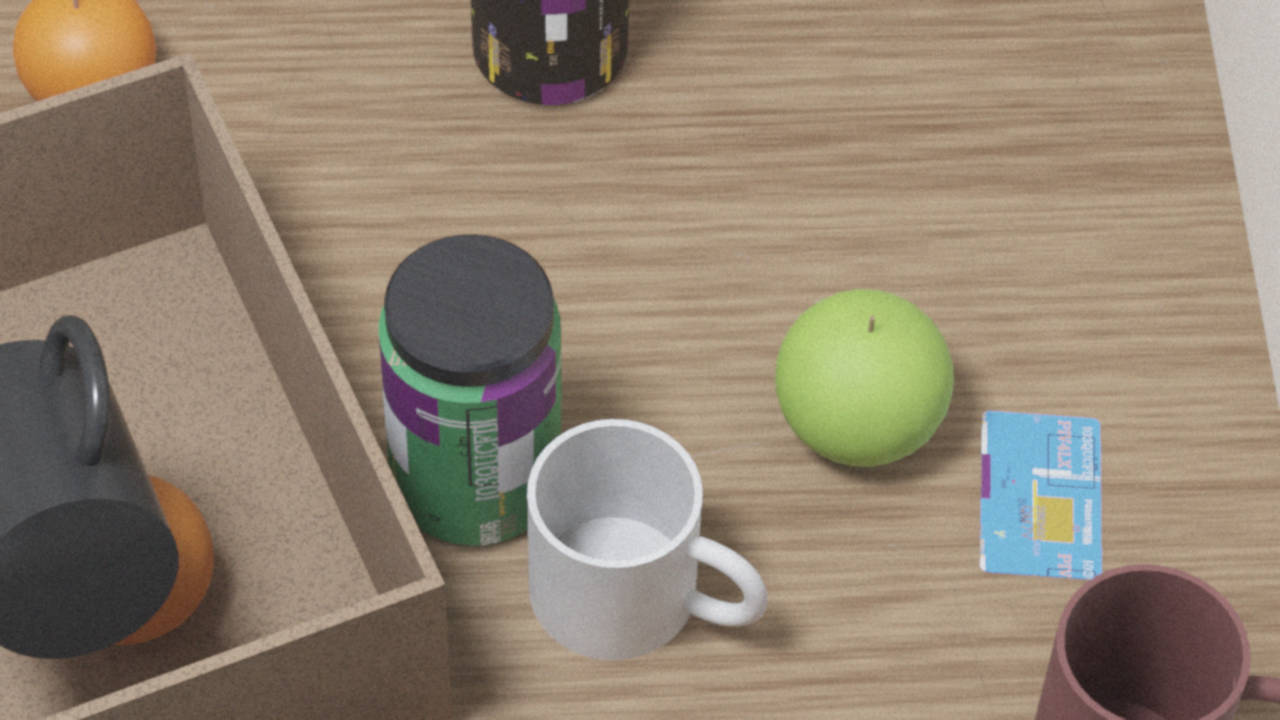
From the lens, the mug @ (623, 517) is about 1.47m away.
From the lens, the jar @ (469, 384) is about 1.36m away.
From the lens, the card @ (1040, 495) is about 1.49m away.
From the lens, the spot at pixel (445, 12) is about 1.65m away.
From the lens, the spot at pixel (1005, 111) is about 1.62m away.
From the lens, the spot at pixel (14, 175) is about 1.48m away.
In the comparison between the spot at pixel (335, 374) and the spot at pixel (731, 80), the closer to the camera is the spot at pixel (335, 374).
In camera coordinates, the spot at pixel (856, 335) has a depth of 1.45m.
